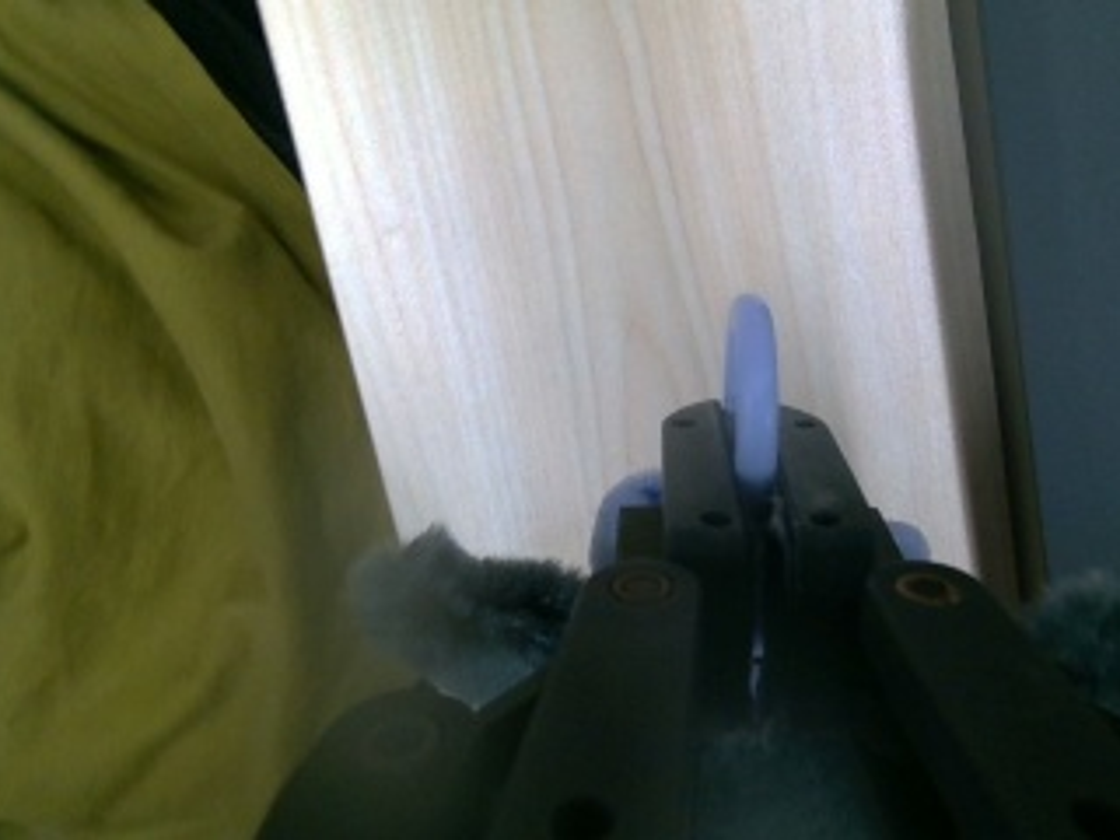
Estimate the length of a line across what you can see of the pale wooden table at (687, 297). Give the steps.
Physical span ≈ 14.7 cm
Edge pixels: (341, 297), (981, 297)
Span in pixels = 981 − 341 = 640 px
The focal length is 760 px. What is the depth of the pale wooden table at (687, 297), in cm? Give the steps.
Distance from the camera = focal length × physical span ÷ span in pixels = 760 × 14.7 ÷ 640 = 17.5 cm
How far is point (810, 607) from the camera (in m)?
0.083
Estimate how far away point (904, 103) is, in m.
0.155
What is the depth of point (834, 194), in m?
0.161
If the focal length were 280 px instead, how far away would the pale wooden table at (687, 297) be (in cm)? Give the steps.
Distance from the camera = focal length × physical span ÷ span in pixels = 280 × 14.7 ÷ 640 = 6.4 cm
